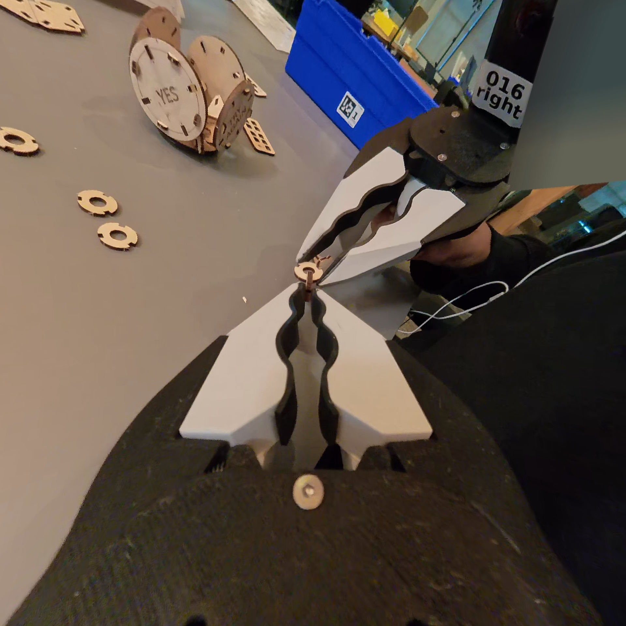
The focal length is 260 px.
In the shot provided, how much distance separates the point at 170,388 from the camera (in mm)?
76

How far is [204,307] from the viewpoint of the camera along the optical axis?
6.05 inches

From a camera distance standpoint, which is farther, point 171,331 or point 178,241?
point 178,241

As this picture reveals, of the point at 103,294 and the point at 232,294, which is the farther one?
the point at 232,294

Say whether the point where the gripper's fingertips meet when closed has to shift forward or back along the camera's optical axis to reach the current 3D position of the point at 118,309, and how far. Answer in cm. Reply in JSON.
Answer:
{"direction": "back", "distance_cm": 2.4}

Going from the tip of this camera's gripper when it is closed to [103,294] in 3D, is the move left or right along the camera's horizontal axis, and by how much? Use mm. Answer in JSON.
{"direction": "left", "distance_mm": 102}

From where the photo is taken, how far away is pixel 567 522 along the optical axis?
0.346 ft

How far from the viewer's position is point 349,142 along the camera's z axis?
442mm

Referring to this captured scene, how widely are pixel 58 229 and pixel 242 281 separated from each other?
0.09 meters

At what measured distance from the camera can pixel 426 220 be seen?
0.520 feet

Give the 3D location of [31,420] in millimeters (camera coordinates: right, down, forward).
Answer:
(-102, 39, 95)

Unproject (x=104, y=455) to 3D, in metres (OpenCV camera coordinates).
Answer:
(-0.080, 0.055, 0.101)

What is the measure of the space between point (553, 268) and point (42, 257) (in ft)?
1.12

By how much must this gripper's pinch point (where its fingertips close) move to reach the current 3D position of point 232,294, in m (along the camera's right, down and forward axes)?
(-0.052, 0.002, 0.016)

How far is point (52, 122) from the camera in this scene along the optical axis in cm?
15.9

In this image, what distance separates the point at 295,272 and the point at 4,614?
0.16 metres

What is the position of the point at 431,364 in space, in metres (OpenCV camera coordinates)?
(0.089, 0.038, 0.197)

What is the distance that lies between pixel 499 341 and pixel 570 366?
0.132ft

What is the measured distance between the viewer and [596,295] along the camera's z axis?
0.16 metres

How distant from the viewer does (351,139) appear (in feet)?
1.46

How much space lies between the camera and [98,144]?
0.17 meters

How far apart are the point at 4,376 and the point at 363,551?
0.13 m

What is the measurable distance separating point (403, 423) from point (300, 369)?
0.350 feet

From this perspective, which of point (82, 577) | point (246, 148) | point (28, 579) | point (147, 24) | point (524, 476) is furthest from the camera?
point (246, 148)

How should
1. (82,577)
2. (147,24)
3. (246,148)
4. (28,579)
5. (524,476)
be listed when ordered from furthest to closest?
(246,148), (147,24), (524,476), (28,579), (82,577)

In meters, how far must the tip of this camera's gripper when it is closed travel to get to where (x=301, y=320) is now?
0.04

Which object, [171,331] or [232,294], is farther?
[232,294]
